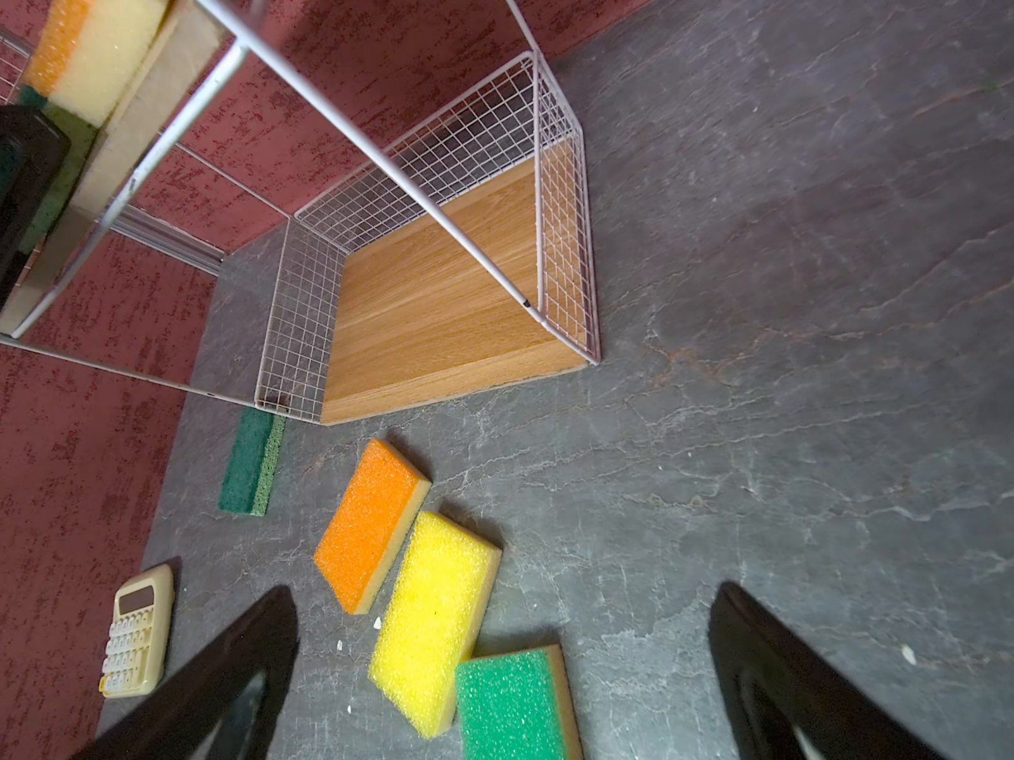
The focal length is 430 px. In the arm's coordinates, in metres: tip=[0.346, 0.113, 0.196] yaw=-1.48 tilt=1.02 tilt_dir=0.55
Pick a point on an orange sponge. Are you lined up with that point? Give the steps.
Orange sponge: at (387, 489)
Going straight down, the gripper lands at: (687, 582)
Offset right in the picture ≈ -0.218 m
Offset up in the picture ≈ 0.063 m
Picture right, in the arm's axes = (cos(yaw), sin(yaw)) = (cos(-1.48), sin(-1.48)) = (0.091, -0.996)
Picture up, in the arm's axes = (-sin(yaw), cos(yaw)) = (0.996, 0.091)
Move = offset right · picture right + offset up · picture up = -0.218 · (0.091, -0.996) + 0.063 · (0.996, 0.091) = (0.043, 0.223) m
Goal = tip + move = (0.346, 0.113) + (0.043, 0.223) = (0.389, 0.336) m
Distance to move = √(0.043² + 0.223²) = 0.227 m
Lined up (within 0.02 m)? 0.227 ≥ 0.02, so no
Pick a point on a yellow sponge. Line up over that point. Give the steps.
Yellow sponge: at (450, 563)
Going straight down, the gripper lands at: (687, 582)
Offset right in the picture ≈ -0.150 m
Offset up in the picture ≈ 0.010 m
Picture right, in the arm's axes = (cos(yaw), sin(yaw)) = (cos(-1.48), sin(-1.48)) = (0.091, -0.996)
Picture up, in the arm's axes = (-sin(yaw), cos(yaw)) = (0.996, 0.091)
Move = offset right · picture right + offset up · picture up = -0.150 · (0.091, -0.996) + 0.010 · (0.996, 0.091) = (-0.004, 0.150) m
Goal = tip + move = (0.346, 0.113) + (-0.004, 0.150) = (0.342, 0.263) m
Distance to move = √((-0.004)² + 0.150²) = 0.150 m
Lined up before the move (within 0.02 m)? 0.150 ≥ 0.02, so no
